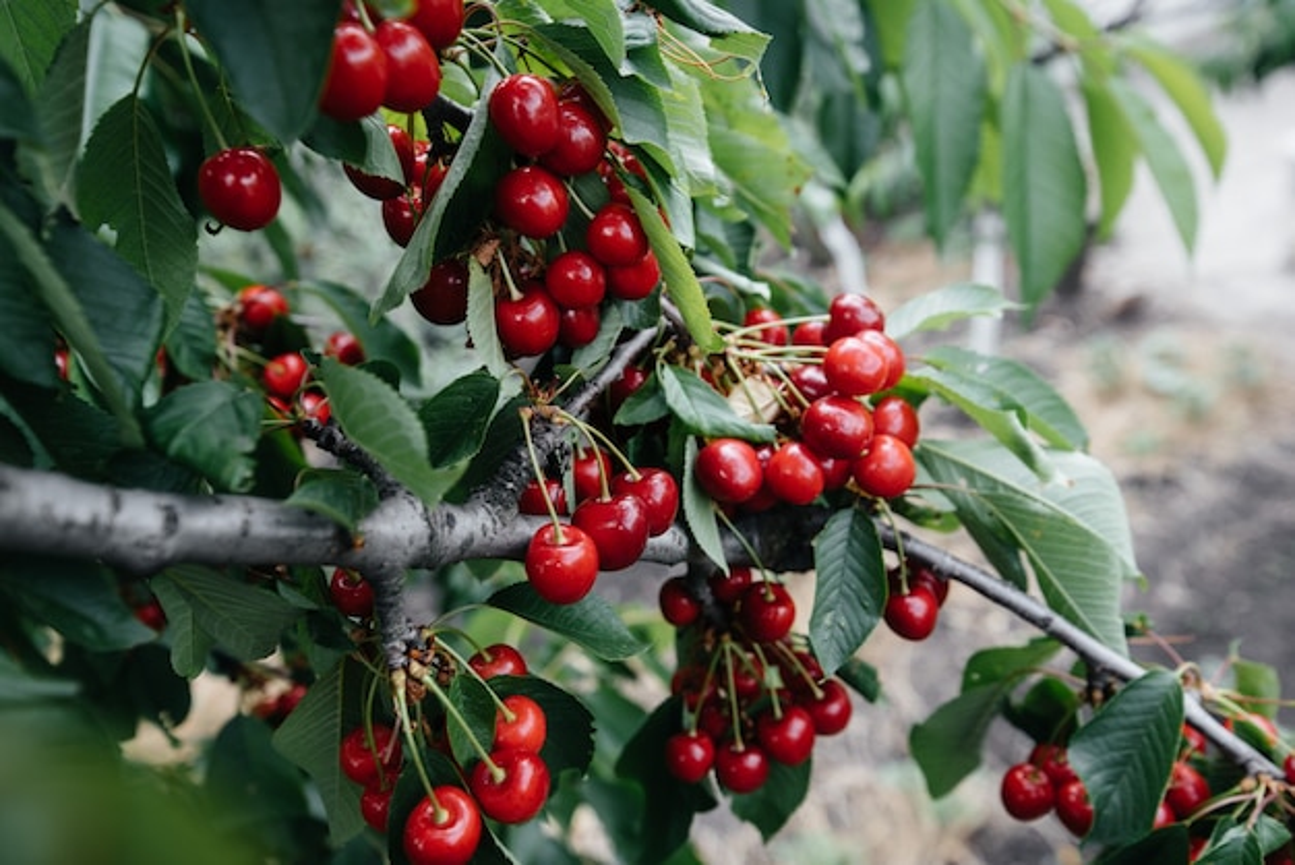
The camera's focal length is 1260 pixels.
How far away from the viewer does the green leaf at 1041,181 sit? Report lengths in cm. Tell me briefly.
Its depth is about 55.8 cm.
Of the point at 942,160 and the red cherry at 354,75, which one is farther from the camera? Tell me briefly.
The more distant is the point at 942,160.
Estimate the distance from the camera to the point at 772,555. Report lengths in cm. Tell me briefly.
Around 40.3 cm.
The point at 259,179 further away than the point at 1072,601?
no
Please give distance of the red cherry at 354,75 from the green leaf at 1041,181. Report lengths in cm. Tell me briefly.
About 37.6 cm.
